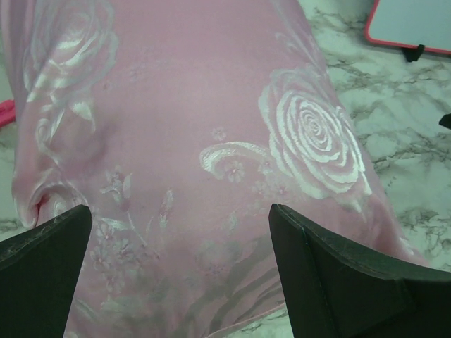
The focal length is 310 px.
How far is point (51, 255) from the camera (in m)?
0.10
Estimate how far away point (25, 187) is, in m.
0.27
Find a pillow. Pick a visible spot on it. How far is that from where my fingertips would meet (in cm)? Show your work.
Where the fingertips would meet: pixel (182, 211), depth ≈ 14.9 cm
Pillow: pixel (184, 123), depth ≈ 22.3 cm
Forward = object depth − fingertip depth = 22.3 − 14.9 = 7.4 cm
Right of the fingertips ≈ -0.2 cm
Down from the fingertips ≈ -5.5 cm
Distance = √(forward² + right² + down²) = √(7.4² + (-0.2)² + (-5.5)²) = 9.2 cm
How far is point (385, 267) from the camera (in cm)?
7.2
